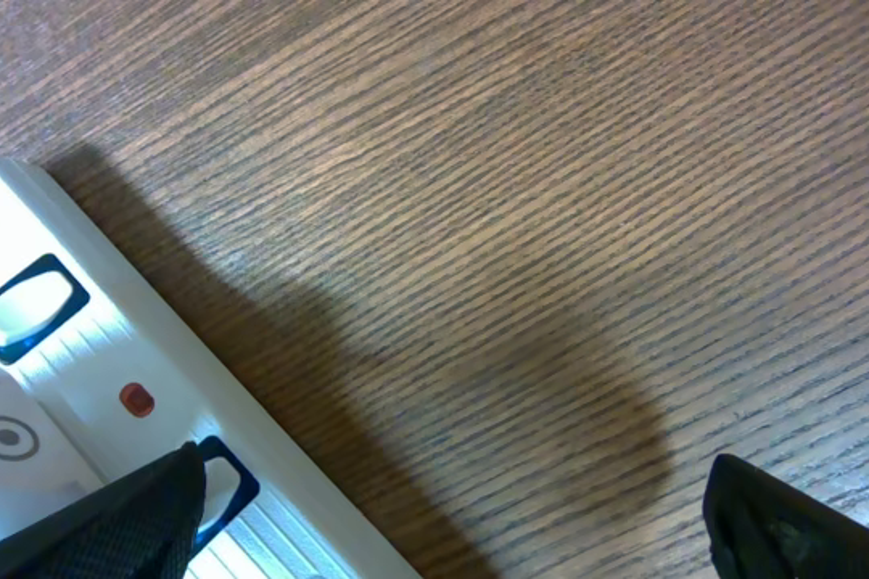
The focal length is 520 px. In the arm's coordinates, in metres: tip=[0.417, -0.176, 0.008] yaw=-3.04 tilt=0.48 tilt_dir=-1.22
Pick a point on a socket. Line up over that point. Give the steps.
Socket: at (65, 443)
Spot straight below the gripper: (466, 449)
Gap right in the picture ≈ -0.074 m
Gap up in the picture ≈ 0.005 m
Picture right, in the arm's axes = (cos(yaw), sin(yaw)) = (cos(-3.04), sin(-3.04)) = (-0.995, -0.101)
Picture up, in the arm's axes = (-sin(yaw), cos(yaw)) = (0.101, -0.995)
Move = gap right · picture right + gap up · picture up = -0.074 · (-0.995, -0.101) + 0.005 · (0.101, -0.995) = (0.074, 0.002) m
New position = tip + move = (0.417, -0.176) + (0.074, 0.002) = (0.491, -0.174) m
Length of the move = √(0.074² + 0.002²) = 0.074 m
Already lined up (within 0.02 m)? 0.074 ≥ 0.02, so no
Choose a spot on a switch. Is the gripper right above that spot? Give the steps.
Switch: at (26, 306)
Spot straight below the gripper: (466, 449)
Gap right in the picture ≈ -0.091 m
Gap up in the picture ≈ 0.030 m
Picture right, in the arm's axes = (cos(yaw), sin(yaw)) = (cos(-3.04), sin(-3.04)) = (-0.995, -0.101)
Picture up, in the arm's axes = (-sin(yaw), cos(yaw)) = (0.101, -0.995)
Move = gap right · picture right + gap up · picture up = -0.091 · (-0.995, -0.101) + 0.030 · (0.101, -0.995) = (0.094, -0.021) m
New position = tip + move = (0.417, -0.176) + (0.094, -0.021) = (0.511, -0.197) m
Length of the move = √(0.094² + (-0.021)²) = 0.096 m
Lined up (within 0.02 m)? 0.096 ≥ 0.02, so no
